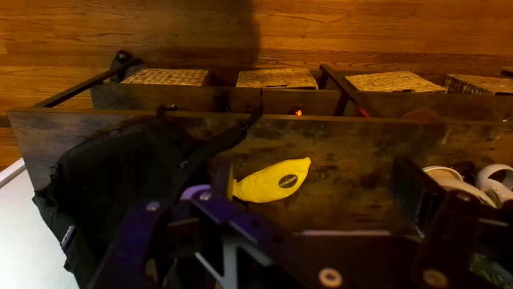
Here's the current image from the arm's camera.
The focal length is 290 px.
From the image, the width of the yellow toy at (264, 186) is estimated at 0.087 m.
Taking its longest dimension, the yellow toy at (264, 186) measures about 0.196 m.
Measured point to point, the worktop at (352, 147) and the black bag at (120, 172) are 0.555 m apart.
